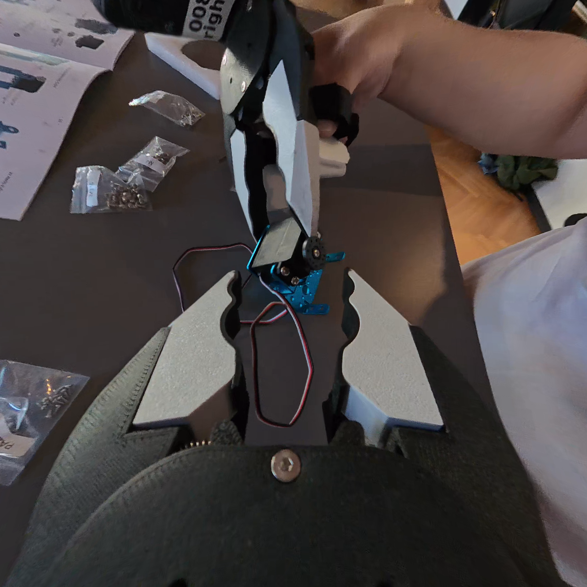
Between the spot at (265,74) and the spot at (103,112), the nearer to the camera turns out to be the spot at (265,74).
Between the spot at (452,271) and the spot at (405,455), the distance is twenty-four centimetres.
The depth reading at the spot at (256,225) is nineteen centimetres.
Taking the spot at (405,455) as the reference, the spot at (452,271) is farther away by nineteen centimetres.
